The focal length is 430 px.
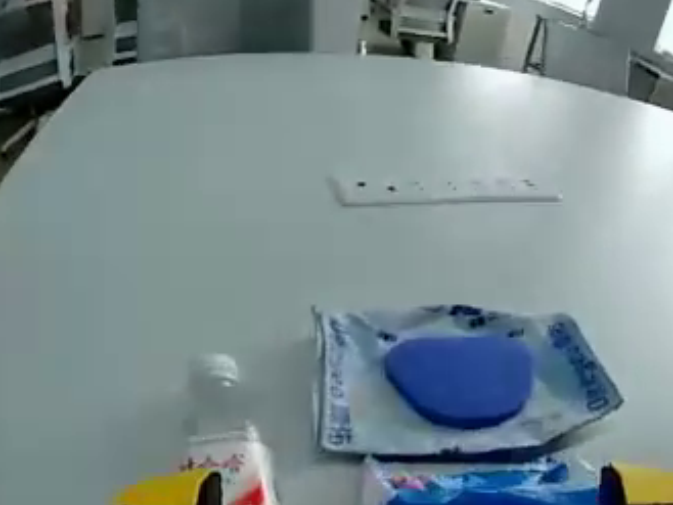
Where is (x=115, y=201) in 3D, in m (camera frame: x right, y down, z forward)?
(-0.242, -0.058, 0.424)

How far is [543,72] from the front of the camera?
125.0 cm

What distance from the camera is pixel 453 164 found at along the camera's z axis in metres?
0.54

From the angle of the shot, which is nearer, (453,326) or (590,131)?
(453,326)

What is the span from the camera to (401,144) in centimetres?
56.9

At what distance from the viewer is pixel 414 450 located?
239 millimetres

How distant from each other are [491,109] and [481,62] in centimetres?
285.7

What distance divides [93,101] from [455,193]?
0.64 m

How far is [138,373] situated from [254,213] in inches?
7.82

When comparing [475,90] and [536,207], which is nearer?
[536,207]

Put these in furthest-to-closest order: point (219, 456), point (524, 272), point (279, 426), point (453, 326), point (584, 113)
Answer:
point (584, 113) > point (524, 272) > point (453, 326) > point (279, 426) > point (219, 456)

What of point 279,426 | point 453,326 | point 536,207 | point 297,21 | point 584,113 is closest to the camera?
point 279,426

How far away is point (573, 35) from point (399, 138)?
45.44 inches

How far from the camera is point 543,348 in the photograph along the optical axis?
30.2cm

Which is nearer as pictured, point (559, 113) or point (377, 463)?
point (377, 463)

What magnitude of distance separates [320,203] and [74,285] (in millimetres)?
254

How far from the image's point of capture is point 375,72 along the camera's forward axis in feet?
2.71

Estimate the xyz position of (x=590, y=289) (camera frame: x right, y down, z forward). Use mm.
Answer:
(250, 34, 375)

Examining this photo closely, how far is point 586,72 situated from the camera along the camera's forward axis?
4.157 feet

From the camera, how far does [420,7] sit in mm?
2834

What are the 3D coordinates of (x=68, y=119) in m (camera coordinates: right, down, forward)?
(-0.452, -0.223, 0.594)

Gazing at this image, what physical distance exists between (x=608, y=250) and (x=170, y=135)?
574mm

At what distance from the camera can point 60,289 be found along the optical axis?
0.32 meters
